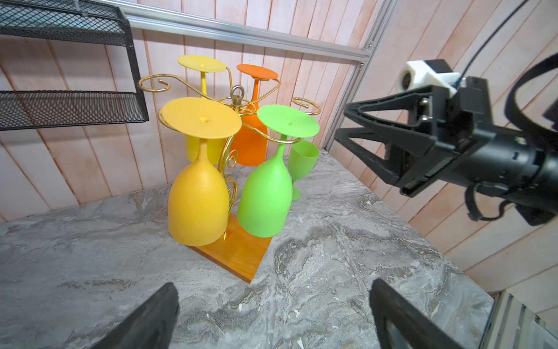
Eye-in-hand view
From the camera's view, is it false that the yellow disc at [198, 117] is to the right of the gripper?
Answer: yes
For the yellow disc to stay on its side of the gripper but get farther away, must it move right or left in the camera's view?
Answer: left
